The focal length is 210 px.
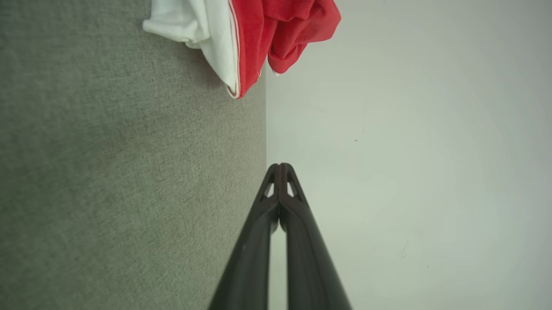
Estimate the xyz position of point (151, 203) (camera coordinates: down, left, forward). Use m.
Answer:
(0.038, 0.084, 0.143)

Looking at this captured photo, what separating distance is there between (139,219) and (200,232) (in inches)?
3.55

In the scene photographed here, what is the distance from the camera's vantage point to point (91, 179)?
0.101 meters

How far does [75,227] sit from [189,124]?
0.096 meters

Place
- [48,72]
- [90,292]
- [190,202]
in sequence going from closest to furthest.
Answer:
[48,72], [90,292], [190,202]

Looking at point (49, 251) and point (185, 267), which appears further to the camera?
point (185, 267)

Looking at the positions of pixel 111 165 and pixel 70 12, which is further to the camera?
pixel 111 165

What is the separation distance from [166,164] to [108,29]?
87 millimetres

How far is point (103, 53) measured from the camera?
0.095 meters

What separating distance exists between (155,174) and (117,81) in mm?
63

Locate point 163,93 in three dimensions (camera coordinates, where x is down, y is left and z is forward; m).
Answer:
(-0.036, 0.072, 0.136)

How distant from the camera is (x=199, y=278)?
9.02 inches

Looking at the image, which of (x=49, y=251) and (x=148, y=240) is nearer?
(x=49, y=251)

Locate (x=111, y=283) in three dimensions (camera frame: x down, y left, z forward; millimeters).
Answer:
(82, 98, 121)

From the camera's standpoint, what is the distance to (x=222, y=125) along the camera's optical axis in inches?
8.91

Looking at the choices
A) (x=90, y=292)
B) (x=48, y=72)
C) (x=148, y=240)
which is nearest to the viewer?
(x=48, y=72)

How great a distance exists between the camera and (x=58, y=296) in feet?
0.305

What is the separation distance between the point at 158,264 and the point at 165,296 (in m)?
0.040

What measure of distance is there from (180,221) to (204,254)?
78 mm

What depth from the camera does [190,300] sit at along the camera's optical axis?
219 mm

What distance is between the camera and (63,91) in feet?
0.272

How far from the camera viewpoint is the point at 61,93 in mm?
82

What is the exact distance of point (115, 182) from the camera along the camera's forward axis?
11.4 cm
